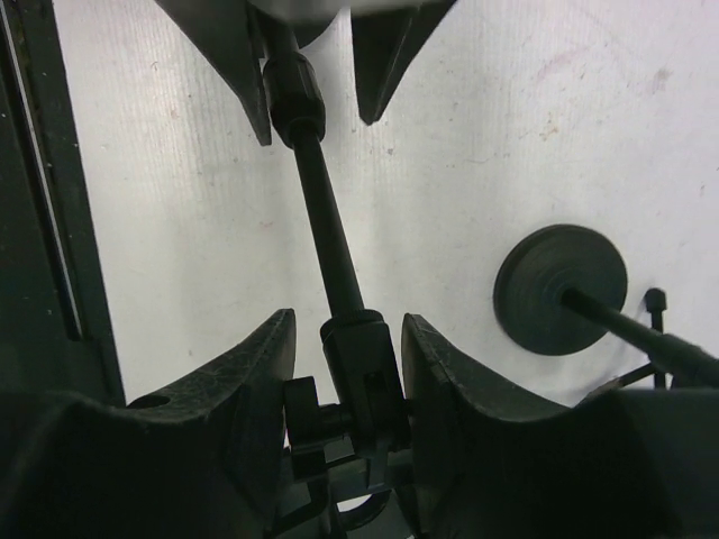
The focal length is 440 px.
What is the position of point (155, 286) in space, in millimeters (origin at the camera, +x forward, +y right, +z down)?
(340, -155, 15)

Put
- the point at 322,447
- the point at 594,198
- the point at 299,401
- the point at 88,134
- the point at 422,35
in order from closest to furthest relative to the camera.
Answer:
the point at 299,401 < the point at 322,447 < the point at 422,35 < the point at 88,134 < the point at 594,198

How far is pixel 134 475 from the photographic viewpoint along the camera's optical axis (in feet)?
0.099

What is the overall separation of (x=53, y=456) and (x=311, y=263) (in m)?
0.319

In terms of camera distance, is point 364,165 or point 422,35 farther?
point 364,165

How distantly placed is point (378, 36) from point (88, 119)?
24.1 cm

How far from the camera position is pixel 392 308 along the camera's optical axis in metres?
0.367

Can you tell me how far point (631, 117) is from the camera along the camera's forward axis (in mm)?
351

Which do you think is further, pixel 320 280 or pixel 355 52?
pixel 320 280

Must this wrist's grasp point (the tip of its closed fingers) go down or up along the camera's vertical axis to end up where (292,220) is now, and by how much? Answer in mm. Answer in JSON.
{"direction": "up", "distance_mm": 55}

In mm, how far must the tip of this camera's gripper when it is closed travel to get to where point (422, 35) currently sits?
104

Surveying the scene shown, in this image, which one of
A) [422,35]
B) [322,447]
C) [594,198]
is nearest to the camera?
[322,447]

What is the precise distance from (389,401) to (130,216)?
30.9 centimetres

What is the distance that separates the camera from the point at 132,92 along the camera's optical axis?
0.997 feet

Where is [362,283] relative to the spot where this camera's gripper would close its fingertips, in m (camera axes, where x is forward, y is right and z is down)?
(0.210, 0.007, -0.006)

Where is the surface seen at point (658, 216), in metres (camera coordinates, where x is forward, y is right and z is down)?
(0.375, 0.259, -0.044)

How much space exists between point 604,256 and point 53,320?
1.449 feet

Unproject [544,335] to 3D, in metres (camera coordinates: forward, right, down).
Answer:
(0.373, 0.158, 0.057)

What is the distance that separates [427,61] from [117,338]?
0.318 meters

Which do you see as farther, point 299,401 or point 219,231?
point 219,231

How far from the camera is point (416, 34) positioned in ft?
0.499

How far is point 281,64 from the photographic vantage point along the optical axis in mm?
188

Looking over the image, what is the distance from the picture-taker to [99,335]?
0.348 metres

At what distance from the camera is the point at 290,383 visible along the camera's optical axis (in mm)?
86

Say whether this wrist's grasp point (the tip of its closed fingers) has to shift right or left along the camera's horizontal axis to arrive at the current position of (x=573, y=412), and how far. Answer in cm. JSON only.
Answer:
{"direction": "right", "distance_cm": 1.9}

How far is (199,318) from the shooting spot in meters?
0.350

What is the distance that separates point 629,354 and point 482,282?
0.548ft
